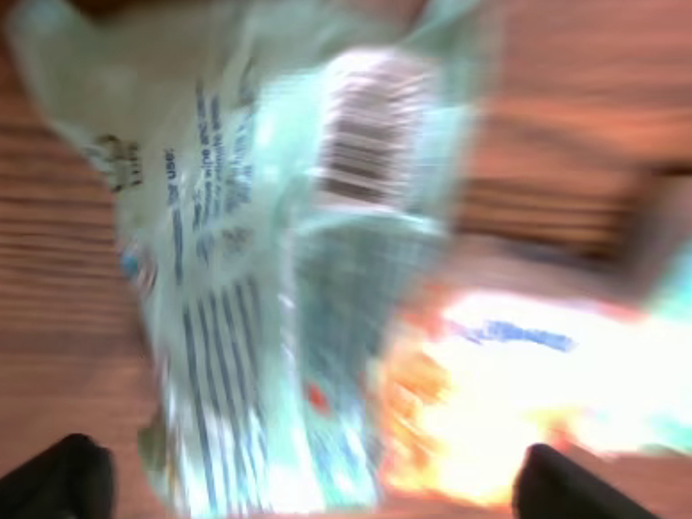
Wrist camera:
Question: From the camera's view, the space between the white barcode label seen at (382, 79) and the green-and-white packet seen at (263, 111) lies on which side of the green-and-white packet seen at (263, 111), right or left?
Answer: right

Question: Which direction, left or right, is a sideways-moving arm going if it passes over the green-and-white packet seen at (263, 111) before the white barcode label seen at (382, 79)?
Answer: right

